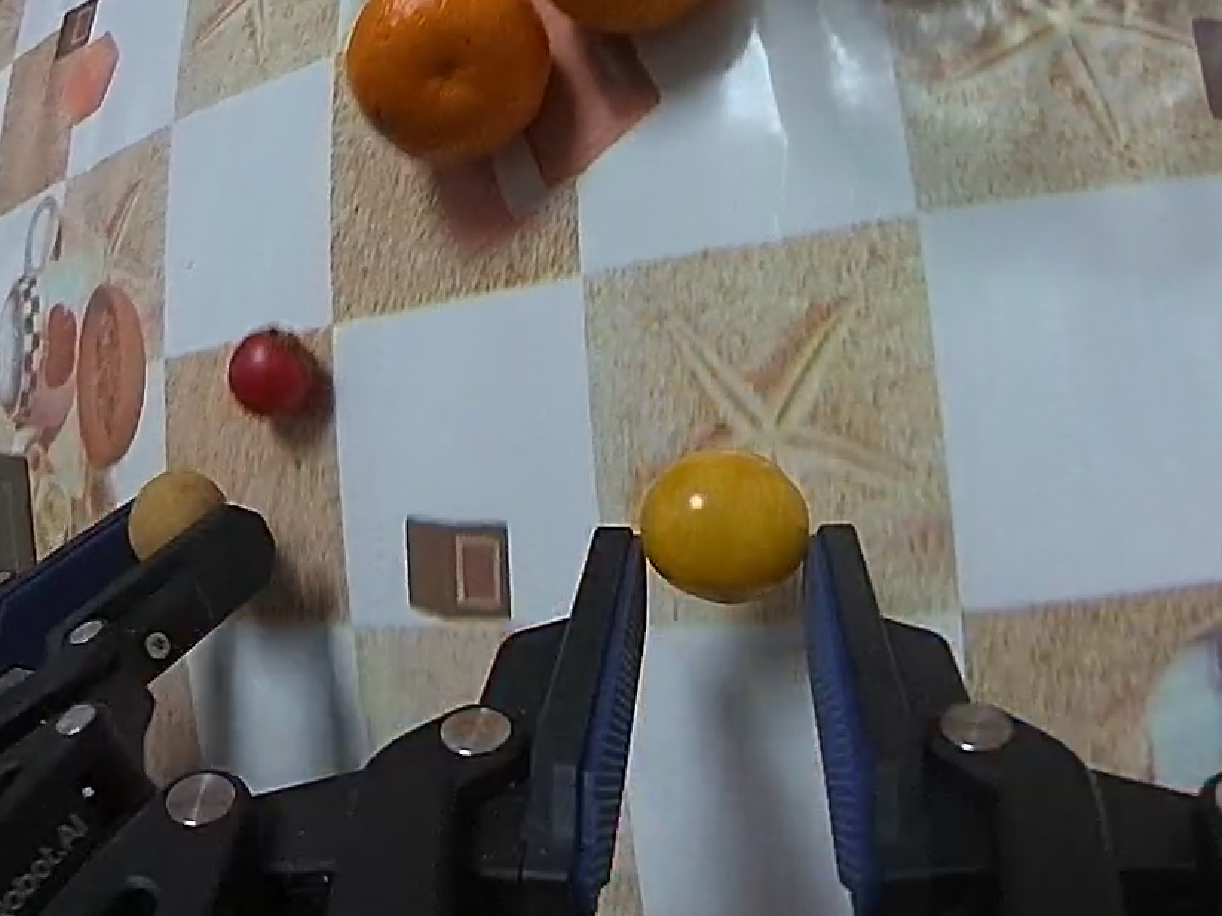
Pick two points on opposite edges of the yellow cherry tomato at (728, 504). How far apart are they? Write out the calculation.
True size ≈ 2.1 cm
Edge pixels: (704, 601), (742, 449)
Size in the image = sqrt((742 - 704)^2 + (601 - 449)^2) = 157 px
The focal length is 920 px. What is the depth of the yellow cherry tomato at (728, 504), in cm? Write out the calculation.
Distance from the camera = focal length * true size / size in the image = 920 * 2.1 / 157 = 12.3 cm
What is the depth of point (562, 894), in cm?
5.9
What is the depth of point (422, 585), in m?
0.175
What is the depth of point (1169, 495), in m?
0.132
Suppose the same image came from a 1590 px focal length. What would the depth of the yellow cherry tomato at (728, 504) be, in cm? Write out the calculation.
Distance from the camera = focal length * true size / size in the image = 1590 * 2.1 / 157 = 21.3 cm
